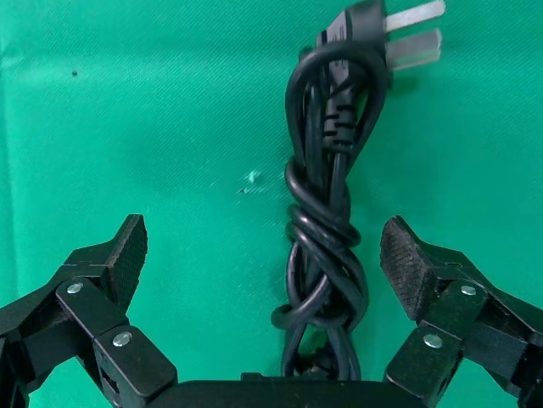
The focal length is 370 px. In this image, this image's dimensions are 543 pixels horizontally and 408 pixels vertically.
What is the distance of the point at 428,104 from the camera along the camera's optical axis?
0.588 ft

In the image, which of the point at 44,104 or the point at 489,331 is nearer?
the point at 489,331

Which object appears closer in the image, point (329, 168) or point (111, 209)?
point (329, 168)

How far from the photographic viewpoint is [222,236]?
19.9 cm

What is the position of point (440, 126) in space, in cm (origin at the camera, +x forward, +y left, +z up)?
(18.1, -7.9, 3.7)

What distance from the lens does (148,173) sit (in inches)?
7.72

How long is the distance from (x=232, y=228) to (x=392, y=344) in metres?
0.106

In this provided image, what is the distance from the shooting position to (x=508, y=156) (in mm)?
181

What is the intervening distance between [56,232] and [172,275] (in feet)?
0.244

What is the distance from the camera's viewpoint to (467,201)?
186 mm

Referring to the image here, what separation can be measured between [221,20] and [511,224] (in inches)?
6.75

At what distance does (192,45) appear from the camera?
0.182 m

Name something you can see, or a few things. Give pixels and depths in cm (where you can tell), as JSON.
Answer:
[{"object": "power cord", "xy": [326, 246]}, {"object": "pronged plug", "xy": [377, 34], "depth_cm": 14.7}]

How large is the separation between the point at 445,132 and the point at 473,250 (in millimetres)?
60

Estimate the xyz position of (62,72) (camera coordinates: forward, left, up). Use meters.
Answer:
(0.190, 0.113, 0.071)

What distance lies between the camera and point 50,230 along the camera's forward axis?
0.680 feet

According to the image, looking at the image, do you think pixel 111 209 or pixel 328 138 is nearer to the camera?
pixel 328 138

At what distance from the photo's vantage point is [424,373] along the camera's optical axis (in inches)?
3.07
